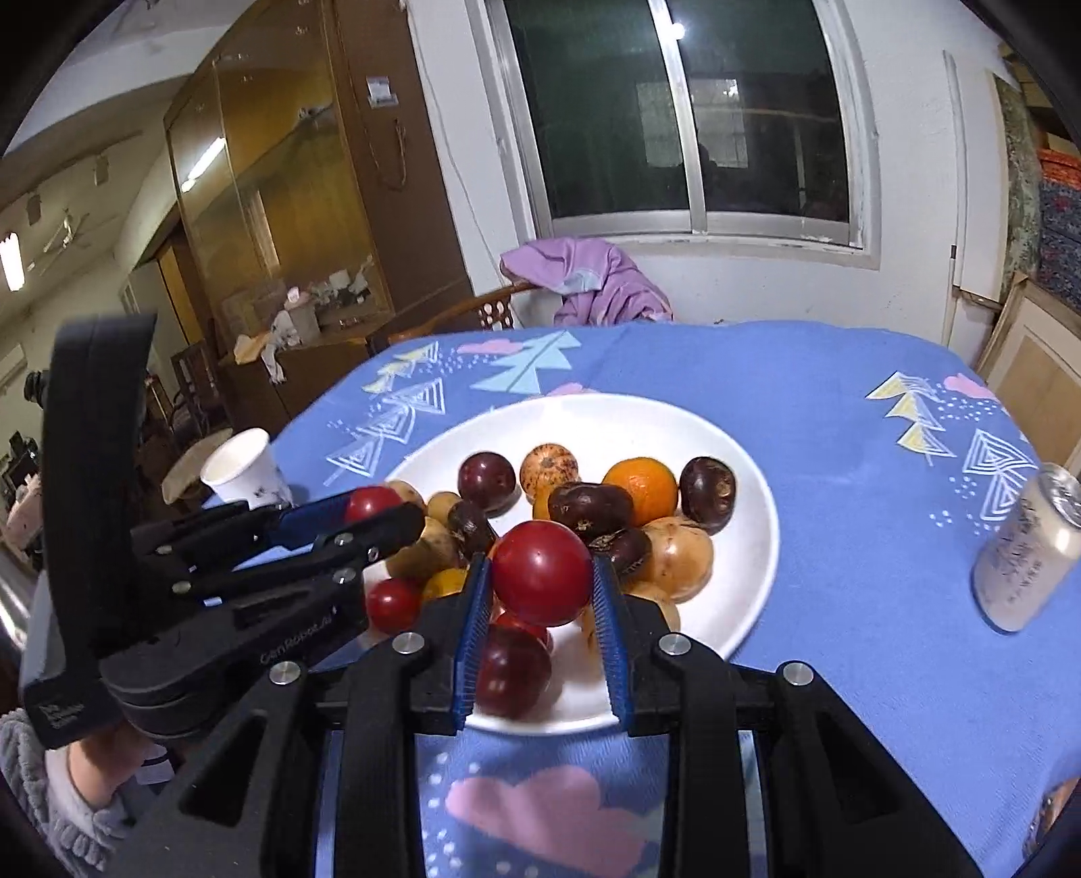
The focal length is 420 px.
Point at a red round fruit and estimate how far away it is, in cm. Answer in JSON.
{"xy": [542, 568], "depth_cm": 11.2}
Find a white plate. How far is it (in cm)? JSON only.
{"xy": [606, 428], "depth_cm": 32.0}
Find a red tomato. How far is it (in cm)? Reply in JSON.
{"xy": [392, 602], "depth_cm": 19.5}
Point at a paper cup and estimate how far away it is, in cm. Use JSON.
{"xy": [242, 471], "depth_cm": 26.4}
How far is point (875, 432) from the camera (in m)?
0.269
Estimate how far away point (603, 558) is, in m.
0.119
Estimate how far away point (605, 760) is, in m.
0.151
